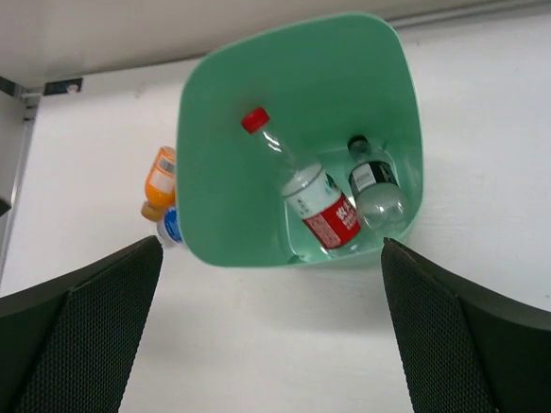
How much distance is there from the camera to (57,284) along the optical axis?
0.10m

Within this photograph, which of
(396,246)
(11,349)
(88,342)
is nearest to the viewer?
(11,349)

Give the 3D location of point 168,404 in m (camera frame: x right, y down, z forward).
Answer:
(-0.163, 0.303, 0.565)

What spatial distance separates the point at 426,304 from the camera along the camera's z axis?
3.97 inches

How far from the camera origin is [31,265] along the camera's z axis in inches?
28.43

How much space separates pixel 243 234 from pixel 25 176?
62.0 centimetres

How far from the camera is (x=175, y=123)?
2.198ft

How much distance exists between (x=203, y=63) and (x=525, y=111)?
0.42 metres

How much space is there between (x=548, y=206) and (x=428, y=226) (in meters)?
0.14

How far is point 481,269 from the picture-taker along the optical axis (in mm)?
456

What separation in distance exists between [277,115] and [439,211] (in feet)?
0.82

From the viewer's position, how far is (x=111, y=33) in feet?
2.11

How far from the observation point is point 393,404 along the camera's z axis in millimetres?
459

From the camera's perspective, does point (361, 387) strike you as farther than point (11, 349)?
Yes

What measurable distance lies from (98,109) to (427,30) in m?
0.62

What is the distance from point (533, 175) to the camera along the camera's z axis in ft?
1.50

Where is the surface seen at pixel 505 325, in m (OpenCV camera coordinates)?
(0.042, 0.022, 0.066)

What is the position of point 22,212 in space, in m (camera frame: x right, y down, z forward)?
(-0.516, 0.012, 0.760)

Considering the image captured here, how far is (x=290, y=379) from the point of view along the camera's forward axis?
510 mm

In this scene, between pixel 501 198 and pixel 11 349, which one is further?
pixel 501 198

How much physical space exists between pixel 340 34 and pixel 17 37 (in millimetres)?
643

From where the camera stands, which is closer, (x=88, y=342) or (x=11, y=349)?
(x=11, y=349)

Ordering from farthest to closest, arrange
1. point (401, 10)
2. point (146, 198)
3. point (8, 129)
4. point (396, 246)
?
point (8, 129)
point (146, 198)
point (401, 10)
point (396, 246)
